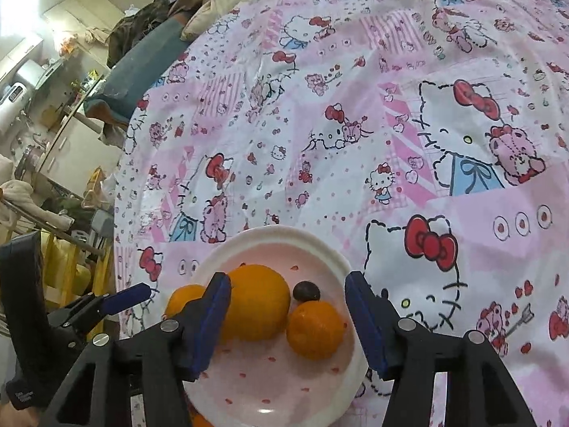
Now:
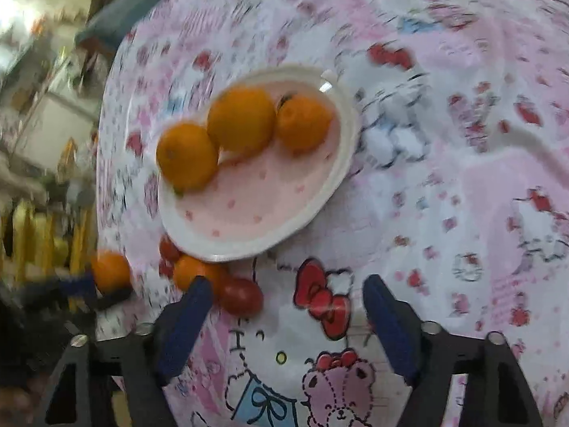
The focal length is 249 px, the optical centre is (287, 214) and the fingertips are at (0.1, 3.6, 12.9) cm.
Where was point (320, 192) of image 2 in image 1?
[325, 410]
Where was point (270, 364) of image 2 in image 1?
out of view
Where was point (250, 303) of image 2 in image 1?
out of view
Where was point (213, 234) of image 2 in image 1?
[226, 401]
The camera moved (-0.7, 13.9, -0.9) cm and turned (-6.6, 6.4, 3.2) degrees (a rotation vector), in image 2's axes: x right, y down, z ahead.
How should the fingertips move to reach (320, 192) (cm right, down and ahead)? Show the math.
Same point in image 1: (325, 410)
Lens distortion: too large to triangulate
Estimated depth ≈ 16.0 cm
Right of the camera = (x − centre x) × depth / focal length = (320 − 287) × 16.0 / 249 = 2.1 cm
Down from the camera = (y − centre y) × depth / focal length = (192 − 214) × 16.0 / 249 = -1.4 cm
Offset = (right, down, depth) − fingertips = (2.1, -1.4, 16.0) − (0.1, 3.6, 12.9) = (2.0, -5.0, 3.1) cm
If I closed now, would that point be between the fingertips? no
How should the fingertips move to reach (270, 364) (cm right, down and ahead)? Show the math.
Same point in image 1: out of view, so can't triangulate
Estimated depth ≈ 14.7 cm
Right of the camera ≈ -1.2 cm
Down from the camera ≈ 10.2 cm
Offset = (right, down, depth) − fingertips = (-1.2, 10.2, 14.7) − (0.1, 3.6, 12.9) = (-1.3, 6.6, 1.8) cm
If I closed now, would that point be between the fingertips? no
